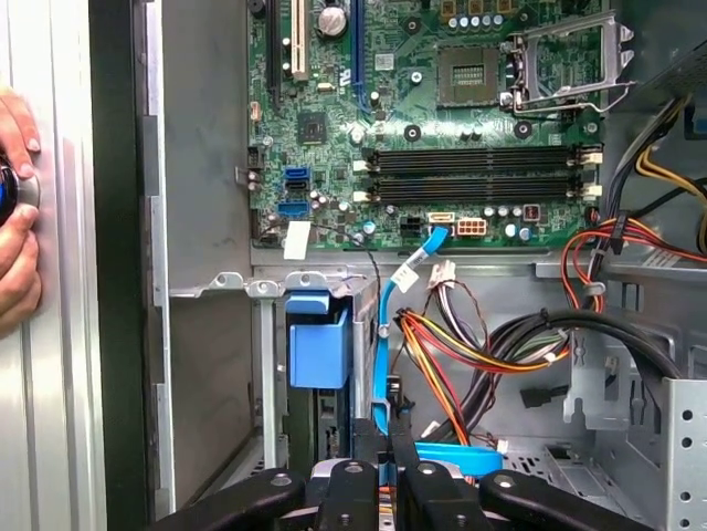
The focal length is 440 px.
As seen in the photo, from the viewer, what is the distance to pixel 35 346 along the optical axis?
375 mm

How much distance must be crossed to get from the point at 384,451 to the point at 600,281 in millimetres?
216

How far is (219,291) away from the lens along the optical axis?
0.630 feet

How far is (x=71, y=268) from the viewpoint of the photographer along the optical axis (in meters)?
0.369

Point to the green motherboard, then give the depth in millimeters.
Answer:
(420, 123), 309 millimeters

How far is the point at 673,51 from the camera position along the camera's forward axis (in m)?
0.227

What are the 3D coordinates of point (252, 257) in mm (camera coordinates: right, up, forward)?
(-78, 11, 336)

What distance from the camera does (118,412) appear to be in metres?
0.176

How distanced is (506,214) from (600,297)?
8.0 cm

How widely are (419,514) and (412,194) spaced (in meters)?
0.236

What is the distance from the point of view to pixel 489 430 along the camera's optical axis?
1.081ft

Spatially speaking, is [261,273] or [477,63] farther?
[261,273]

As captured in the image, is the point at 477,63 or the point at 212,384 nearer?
the point at 212,384

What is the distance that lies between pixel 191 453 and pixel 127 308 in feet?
0.342

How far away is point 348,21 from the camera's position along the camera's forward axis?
1.025 ft

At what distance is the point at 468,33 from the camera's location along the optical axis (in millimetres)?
302

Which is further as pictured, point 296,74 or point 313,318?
point 296,74

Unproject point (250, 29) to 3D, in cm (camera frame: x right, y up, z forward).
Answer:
(-7.7, 18.0, 32.3)
